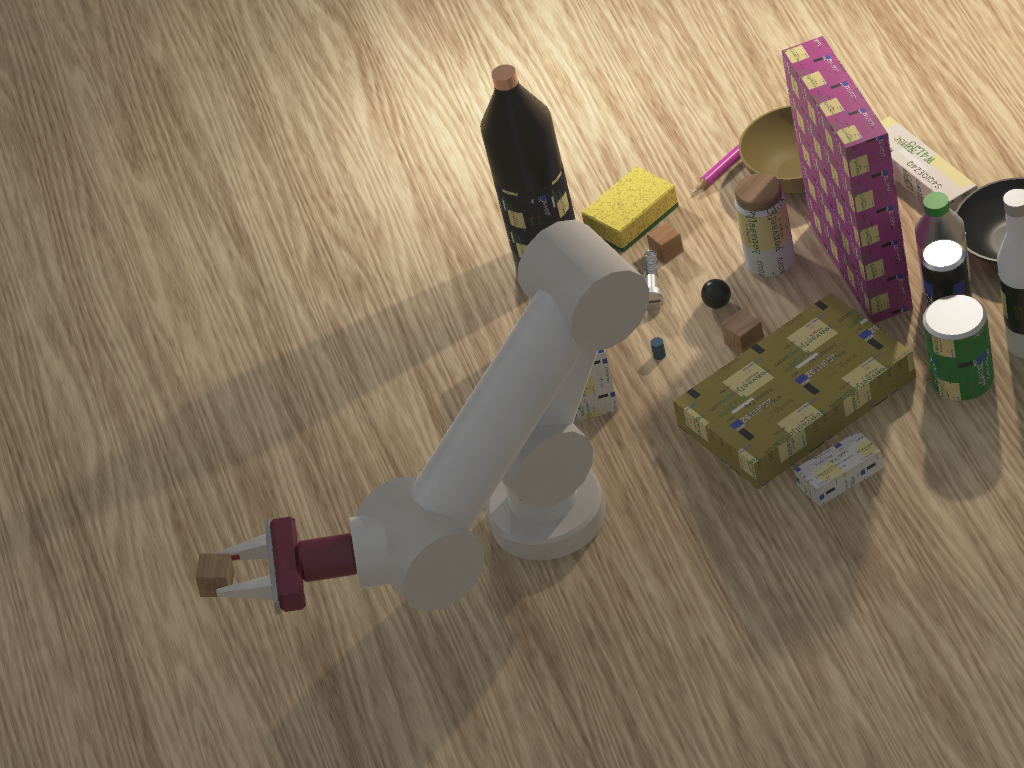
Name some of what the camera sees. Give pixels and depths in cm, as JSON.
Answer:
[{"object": "ball", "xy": [715, 293], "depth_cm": 403.1}, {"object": "box", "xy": [794, 390], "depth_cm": 387.0}]

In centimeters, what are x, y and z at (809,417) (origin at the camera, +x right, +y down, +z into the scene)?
(34.6, 3.9, 383.5)

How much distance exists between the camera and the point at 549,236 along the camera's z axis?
12.035 feet

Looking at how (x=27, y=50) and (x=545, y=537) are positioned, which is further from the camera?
(x=27, y=50)

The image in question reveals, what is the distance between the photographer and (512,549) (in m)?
3.817

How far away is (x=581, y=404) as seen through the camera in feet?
12.945

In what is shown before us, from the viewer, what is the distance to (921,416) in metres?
3.864

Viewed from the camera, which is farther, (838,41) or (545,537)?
(838,41)

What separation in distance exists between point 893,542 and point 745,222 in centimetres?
49.4

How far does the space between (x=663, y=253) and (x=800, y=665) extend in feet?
2.272

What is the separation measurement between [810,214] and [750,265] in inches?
4.24

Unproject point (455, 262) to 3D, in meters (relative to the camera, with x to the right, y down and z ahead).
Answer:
(-0.072, -0.155, 4.207)

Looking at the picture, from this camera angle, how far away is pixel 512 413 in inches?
142.27

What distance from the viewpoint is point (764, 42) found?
4.402 meters

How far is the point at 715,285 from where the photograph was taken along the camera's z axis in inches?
158.79

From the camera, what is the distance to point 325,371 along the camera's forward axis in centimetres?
411.0

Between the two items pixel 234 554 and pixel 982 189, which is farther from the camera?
pixel 982 189

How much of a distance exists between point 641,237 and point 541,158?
225mm
